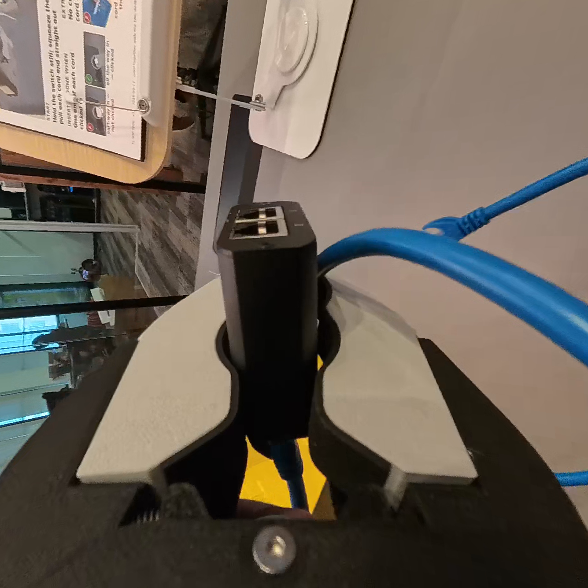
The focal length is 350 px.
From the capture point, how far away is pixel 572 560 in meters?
0.052

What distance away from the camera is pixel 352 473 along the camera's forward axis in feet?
0.222

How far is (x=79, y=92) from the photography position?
33.6cm

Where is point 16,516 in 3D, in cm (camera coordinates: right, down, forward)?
(-4.4, 3.5, 5.3)

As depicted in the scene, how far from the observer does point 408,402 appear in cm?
7.5

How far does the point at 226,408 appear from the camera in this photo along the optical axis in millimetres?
73

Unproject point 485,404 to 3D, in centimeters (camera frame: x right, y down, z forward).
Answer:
(4.0, 2.3, 7.6)

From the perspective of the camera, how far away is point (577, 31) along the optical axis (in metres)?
0.212

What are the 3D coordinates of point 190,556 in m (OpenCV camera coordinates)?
(-0.014, 0.036, 0.047)

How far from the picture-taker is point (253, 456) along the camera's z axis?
41.7 cm

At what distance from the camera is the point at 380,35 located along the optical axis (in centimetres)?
32.0

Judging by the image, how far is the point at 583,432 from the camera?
0.716 feet
